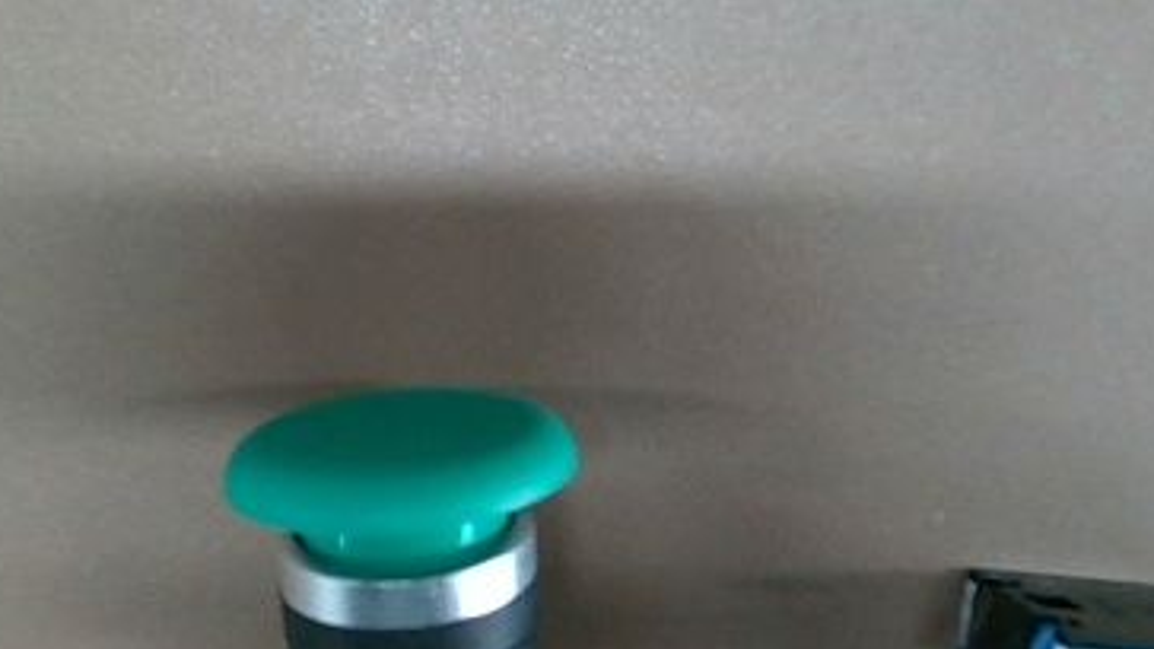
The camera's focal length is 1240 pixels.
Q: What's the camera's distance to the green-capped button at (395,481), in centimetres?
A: Close to 13 cm.
